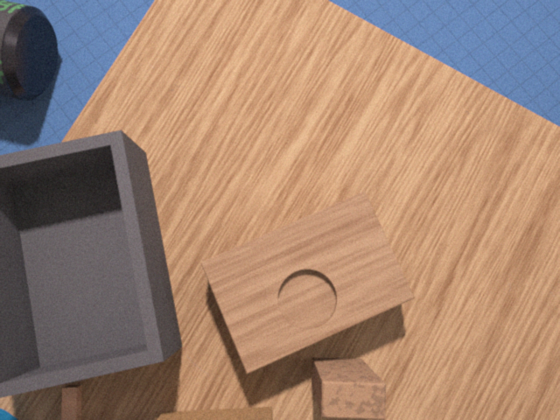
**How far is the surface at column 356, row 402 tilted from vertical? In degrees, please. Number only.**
90

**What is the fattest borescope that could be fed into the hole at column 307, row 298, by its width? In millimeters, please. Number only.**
32

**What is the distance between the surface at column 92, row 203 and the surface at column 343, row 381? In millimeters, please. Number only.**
177

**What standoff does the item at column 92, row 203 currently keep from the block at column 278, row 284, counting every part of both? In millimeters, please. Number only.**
24

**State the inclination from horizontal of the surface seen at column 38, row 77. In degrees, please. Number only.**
90

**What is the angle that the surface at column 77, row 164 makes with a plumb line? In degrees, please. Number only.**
0

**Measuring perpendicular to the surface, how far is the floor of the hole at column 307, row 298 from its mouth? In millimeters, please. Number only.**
5

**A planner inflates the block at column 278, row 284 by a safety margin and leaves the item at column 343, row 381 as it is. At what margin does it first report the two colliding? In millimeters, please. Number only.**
11

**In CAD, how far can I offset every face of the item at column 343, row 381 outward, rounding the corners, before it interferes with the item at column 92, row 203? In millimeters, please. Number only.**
77

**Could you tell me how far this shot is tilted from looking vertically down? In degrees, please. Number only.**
7

